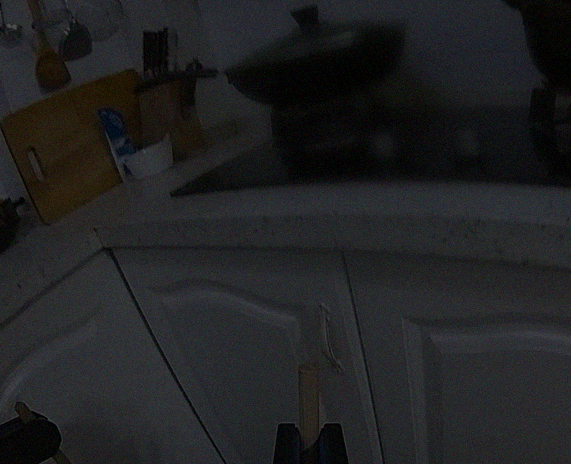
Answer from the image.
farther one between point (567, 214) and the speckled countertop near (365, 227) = speckled countertop near (365, 227)
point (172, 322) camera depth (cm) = 71.1
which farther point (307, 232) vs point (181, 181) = point (181, 181)
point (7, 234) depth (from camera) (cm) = 82.0
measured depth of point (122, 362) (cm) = 72.2
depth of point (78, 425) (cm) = 63.2
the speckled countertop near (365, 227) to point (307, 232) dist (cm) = 6.6
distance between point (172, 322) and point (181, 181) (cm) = 24.8
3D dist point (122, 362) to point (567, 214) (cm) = 72.9
